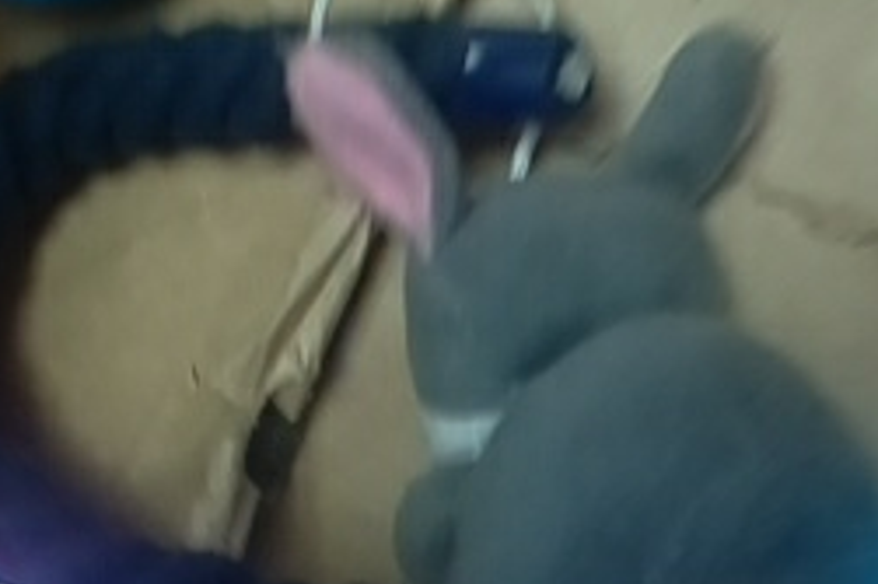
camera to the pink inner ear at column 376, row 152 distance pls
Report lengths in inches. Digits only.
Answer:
5.1
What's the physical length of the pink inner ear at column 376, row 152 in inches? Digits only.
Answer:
1.0
